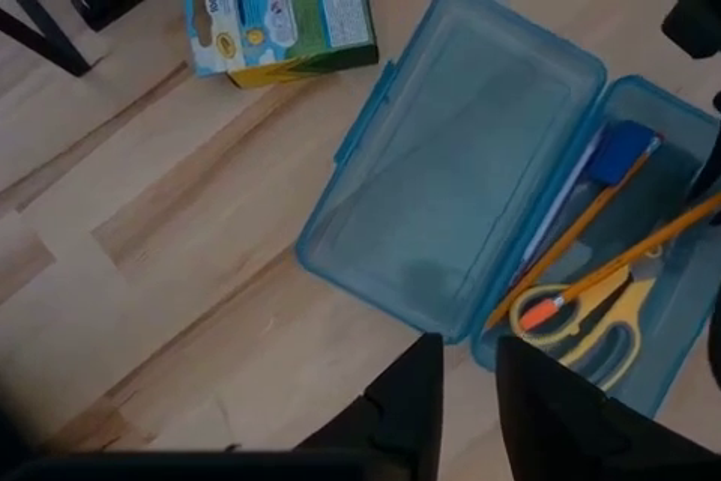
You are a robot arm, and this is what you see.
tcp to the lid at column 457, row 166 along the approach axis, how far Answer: 0.246 m
